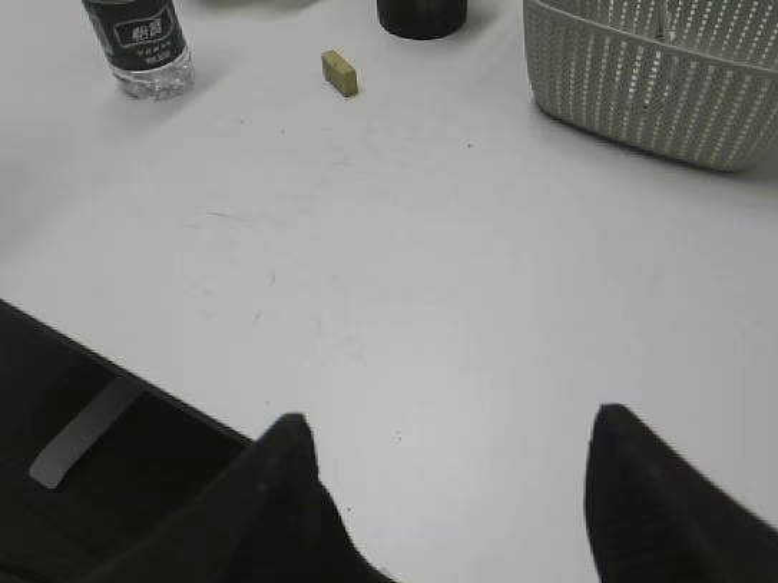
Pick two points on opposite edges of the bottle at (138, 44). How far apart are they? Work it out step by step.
True size ~ 5.6 cm
Endpoints: (106, 56), (181, 30)
Size in the image = sqrt((181 - 106)**2 + (56 - 30)**2) = 79 px
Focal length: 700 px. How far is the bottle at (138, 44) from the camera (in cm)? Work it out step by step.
Distance = focal length * true size / size in the image = 700 * 5.6 / 79 = 49.6 cm
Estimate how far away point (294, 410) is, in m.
0.38
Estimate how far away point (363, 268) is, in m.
0.44
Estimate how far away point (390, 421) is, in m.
0.38
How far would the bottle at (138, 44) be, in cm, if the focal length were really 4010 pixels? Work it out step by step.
Distance = focal length * true size / size in the image = 4010 * 5.6 / 79 = 284.3 cm
